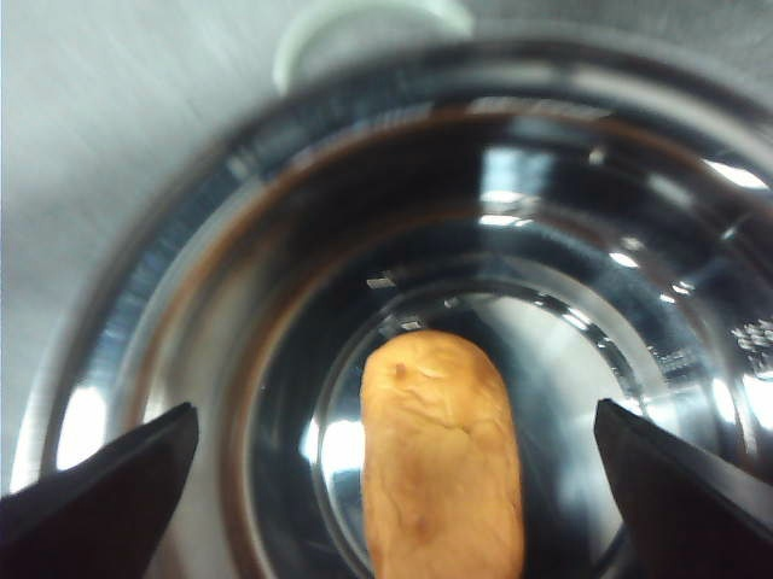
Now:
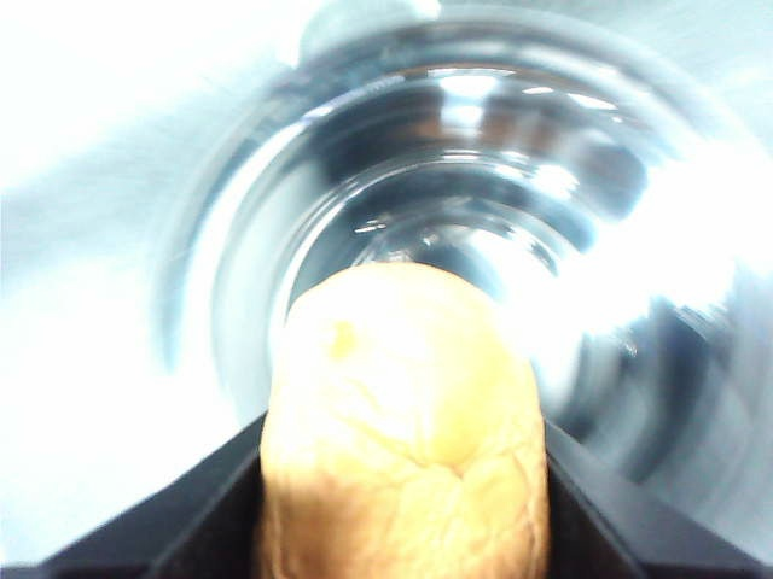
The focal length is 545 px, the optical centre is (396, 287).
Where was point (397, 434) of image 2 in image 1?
moved
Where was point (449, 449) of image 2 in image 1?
moved
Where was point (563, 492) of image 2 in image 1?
on the gripper
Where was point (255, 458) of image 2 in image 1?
on the gripper
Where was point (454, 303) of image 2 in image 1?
moved
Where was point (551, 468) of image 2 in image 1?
on the gripper
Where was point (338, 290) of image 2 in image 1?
moved
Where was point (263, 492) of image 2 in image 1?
on the gripper
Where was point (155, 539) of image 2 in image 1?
on the gripper
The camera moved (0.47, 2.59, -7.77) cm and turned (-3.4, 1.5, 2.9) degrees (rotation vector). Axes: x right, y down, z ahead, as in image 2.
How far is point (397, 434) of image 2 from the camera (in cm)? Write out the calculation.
In image 1: it moved, so can't triangulate
Depth ≈ 8.1 cm
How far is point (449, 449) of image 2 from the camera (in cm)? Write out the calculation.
In image 1: it moved, so can't triangulate
Depth ≈ 8.2 cm
